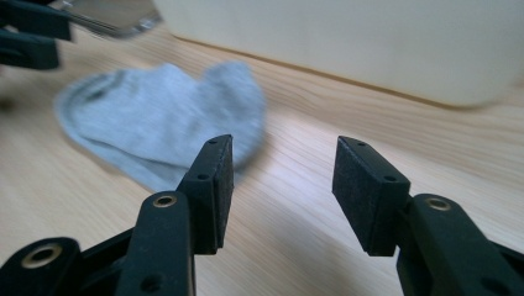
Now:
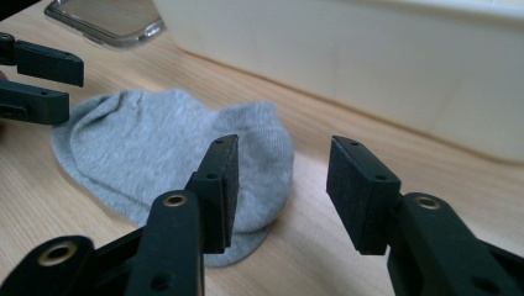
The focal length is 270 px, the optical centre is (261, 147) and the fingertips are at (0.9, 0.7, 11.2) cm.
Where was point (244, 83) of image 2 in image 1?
[230, 60]
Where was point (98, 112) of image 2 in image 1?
[97, 86]
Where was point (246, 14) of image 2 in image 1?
out of view
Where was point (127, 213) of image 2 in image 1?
[122, 166]
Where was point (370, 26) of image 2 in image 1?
out of view
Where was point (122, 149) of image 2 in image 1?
[119, 115]
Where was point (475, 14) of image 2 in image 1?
out of view
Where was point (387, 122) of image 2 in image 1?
[354, 83]
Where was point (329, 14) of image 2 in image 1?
out of view
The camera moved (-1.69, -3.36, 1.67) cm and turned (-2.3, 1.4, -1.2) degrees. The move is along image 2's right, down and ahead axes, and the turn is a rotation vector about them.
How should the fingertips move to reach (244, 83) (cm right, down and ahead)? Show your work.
Match in image 1: (230, 60)
Lens distortion: small
With the camera's turn undone = (230, 60) rotated by (2.3, -1.4, 1.2) degrees = (225, 47)
Shift in y = 47 - 83 = -36 px
Pixels from centre = 47 - 147 = -100 px
Depth = (focal length * move down - pixels from centre * move ahead) / shift = (270 * (-3.36) - (-100) * 1.67) / (-36) = (-907.2 - (-167)) / (-36) = -740.2 / (-36) = 20.6 cm
Right of the camera = (x - centre x) * depth / focal length = (244 - 261) * 20.6 / 270 = -1.3 cm
Down from the camera = (y - centre y) * depth / focal length = (83 - 147) * 20.6 / 270 = -4.9 cm
From the fingertips = (right, down, depth) - fingertips = (-1.3, -4.9, 20.6) - (0.9, 0.7, 11.2) = (-2.2, -5.6, 9.4) cm
Would the fingertips close on that exact spot? no
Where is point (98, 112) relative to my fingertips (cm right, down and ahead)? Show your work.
Match in image 1: (97, 86)
Lens distortion: small
With the camera's turn undone = (97, 86) rotated by (2.3, -1.4, 1.2) degrees = (88, 70)
Shift in y = 70 - 112 = -42 px
Pixels from centre = 70 - 147 = -77 px
Depth = (focal length * move down - pixels from centre * move ahead) / shift = (270 * (-3.36) - (-77) * 1.67) / (-42) = (-907.2 - (-128.59)) / (-42) = -778.61 / (-42) = 18.5 cm
Right of the camera = (x - centre x) * depth / focal length = (98 - 261) * 18.5 / 270 = -11.2 cm
Down from the camera = (y - centre y) * depth / focal length = (112 - 147) * 18.5 / 270 = -2.4 cm
From the fingertips = (right, down, depth) - fingertips = (-11.2, -2.4, 18.5) - (0.9, 0.7, 11.2) = (-12.1, -3.1, 7.3) cm
Would the fingertips close on that exact spot? no
